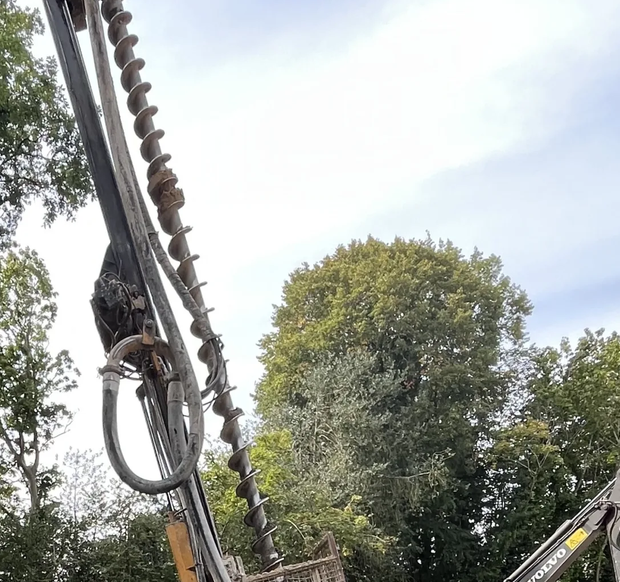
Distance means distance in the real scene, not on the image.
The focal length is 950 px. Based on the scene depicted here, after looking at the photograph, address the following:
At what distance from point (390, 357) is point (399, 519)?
5.55 m

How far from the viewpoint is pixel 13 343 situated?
80.0ft

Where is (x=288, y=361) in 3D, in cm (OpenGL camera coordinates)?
(-80, -252, -3345)

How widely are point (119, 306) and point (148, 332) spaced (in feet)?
0.85

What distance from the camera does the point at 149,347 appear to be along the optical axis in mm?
6146

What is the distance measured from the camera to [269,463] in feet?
78.6

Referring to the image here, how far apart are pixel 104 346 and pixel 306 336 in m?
26.4

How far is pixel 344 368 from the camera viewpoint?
2883cm

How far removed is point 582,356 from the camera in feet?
113

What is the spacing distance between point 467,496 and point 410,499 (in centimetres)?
427

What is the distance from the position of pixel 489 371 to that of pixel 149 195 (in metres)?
26.6

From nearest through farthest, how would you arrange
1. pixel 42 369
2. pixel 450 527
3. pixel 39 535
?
1. pixel 39 535
2. pixel 42 369
3. pixel 450 527

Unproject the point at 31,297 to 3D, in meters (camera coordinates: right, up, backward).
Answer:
(-7.46, -0.17, -24.77)

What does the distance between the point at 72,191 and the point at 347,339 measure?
40.7ft

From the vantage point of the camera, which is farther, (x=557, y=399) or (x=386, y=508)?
(x=557, y=399)

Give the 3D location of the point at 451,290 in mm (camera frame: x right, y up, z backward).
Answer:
(4642, -62, -33087)

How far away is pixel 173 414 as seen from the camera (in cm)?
603

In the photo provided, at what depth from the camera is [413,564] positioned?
30482 millimetres

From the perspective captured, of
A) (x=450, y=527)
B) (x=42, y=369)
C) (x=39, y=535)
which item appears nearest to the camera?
(x=39, y=535)

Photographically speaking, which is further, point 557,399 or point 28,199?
point 557,399

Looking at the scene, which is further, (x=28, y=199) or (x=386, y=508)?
(x=386, y=508)

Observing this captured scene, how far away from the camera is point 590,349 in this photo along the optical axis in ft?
114

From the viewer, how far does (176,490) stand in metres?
6.05
